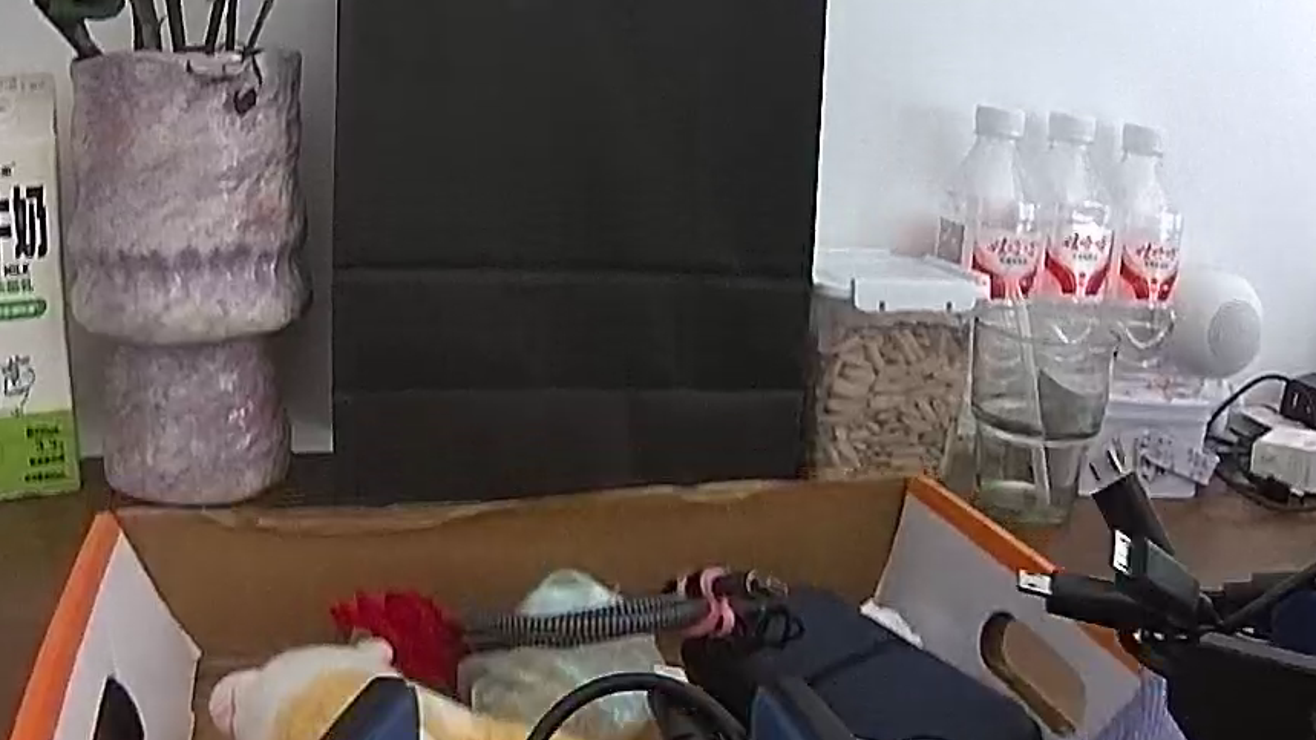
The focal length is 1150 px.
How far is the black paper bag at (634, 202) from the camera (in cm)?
60.7
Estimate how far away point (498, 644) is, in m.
0.375
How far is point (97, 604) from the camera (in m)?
0.353
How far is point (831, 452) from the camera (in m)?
0.664
